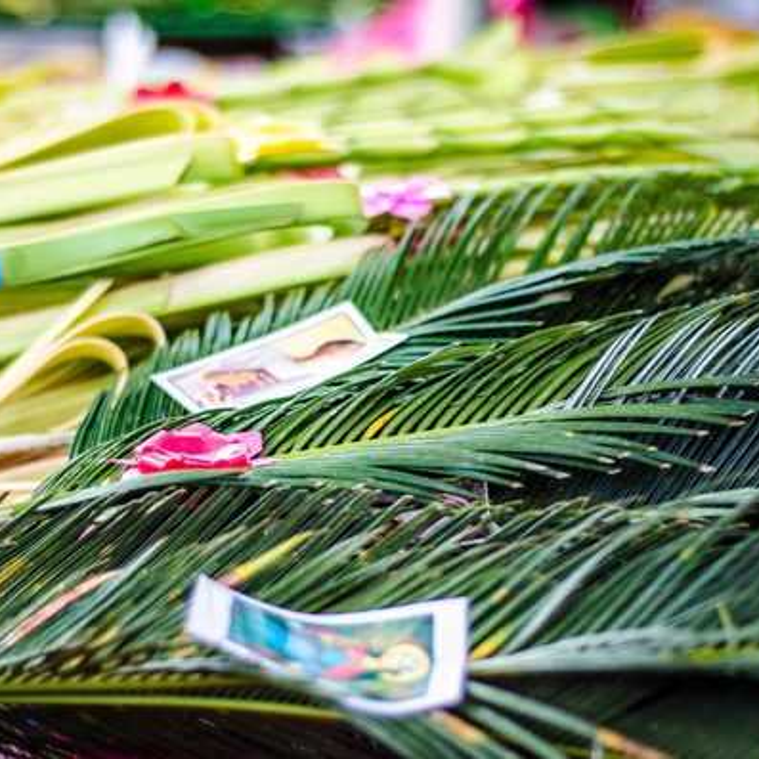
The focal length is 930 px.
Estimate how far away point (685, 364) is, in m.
0.35
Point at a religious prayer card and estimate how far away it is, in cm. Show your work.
Pixel: (343, 649)
Opposite edges: (186, 620), (463, 670)
Span in pixels = √((463 − 186)² + (670 − 620)²) = 281 px
Actual span ≈ 8.0 cm
Distance = focal length × actual span ÷ span in pixels = 930 × 8.0 ÷ 281 = 26.5 cm
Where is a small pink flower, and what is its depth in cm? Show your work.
Pixel: (194, 452)
Opposite edges: (108, 459), (260, 446)
Span in pixels = √((260 − 108)² + (459 − 446)²) = 153 px
Actual span ≈ 5.7 cm
Distance = focal length × actual span ÷ span in pixels = 930 × 5.7 ÷ 153 = 34.6 cm
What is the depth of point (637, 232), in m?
0.48
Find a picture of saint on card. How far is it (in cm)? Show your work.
Pixel: (278, 362)
Opposite edges: (171, 394), (402, 335)
Span in pixels = √((402 − 171)² + (394 − 335)²) = 238 px
Actual span ≈ 10.8 cm
Distance = focal length × actual span ÷ span in pixels = 930 × 10.8 ÷ 238 = 42.2 cm
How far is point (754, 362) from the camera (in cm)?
34.8
